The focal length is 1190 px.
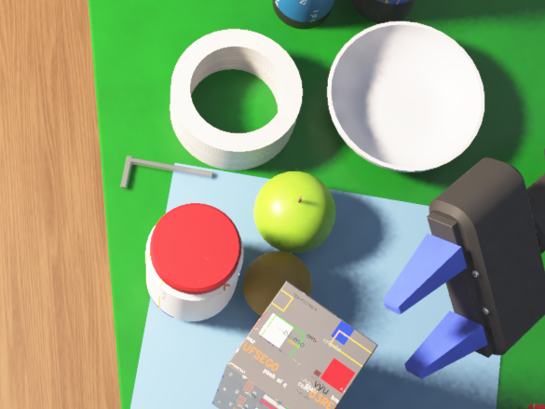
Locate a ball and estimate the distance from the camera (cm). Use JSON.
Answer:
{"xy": [273, 277], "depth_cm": 91.7}

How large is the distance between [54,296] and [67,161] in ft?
0.611

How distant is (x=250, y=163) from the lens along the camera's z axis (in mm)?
985

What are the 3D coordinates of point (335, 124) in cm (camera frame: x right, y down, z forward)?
(5.2, -6.6, 97.5)

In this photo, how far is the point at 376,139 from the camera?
1012 mm

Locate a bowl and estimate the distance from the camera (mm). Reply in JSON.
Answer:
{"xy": [405, 96], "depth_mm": 1026}

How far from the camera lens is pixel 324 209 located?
0.936 metres

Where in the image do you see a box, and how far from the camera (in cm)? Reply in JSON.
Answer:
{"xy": [292, 367], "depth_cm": 75.4}

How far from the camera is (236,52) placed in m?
0.989

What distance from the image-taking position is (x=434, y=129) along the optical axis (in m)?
1.020

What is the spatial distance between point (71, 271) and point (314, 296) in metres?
0.681

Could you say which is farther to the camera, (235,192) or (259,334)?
(235,192)

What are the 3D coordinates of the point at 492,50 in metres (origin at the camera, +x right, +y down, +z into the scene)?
(0.195, -0.136, 1.051)

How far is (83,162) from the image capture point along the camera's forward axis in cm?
162.7

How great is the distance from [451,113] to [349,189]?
0.112m

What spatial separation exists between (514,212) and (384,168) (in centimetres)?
19.8

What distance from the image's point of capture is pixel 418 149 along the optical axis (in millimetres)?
1011

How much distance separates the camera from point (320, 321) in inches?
30.06
